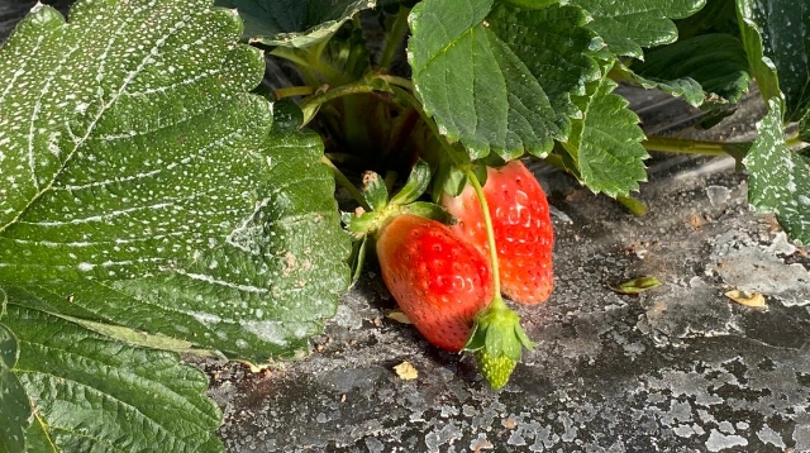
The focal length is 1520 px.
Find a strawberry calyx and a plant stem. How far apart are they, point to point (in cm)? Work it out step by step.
Strawberry calyx: pixel (387, 209), depth ~ 45.7 cm
Plant stem: pixel (476, 187), depth ~ 44.4 cm
Gap in the image plane ~ 2.7 cm
Depth gap = 45.7 - 44.4 = 1.3 cm
Total distance = sqrt(gap in the image plane**2 + depth gap**2) = sqrt(2.7**2 + 1.3**2) = 3.0 cm
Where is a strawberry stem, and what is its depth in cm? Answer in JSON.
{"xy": [487, 234], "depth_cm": 44.9}
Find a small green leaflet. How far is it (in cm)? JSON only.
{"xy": [608, 143], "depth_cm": 43.2}
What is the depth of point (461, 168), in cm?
45.0
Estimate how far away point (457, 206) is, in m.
0.460
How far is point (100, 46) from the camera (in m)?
0.383
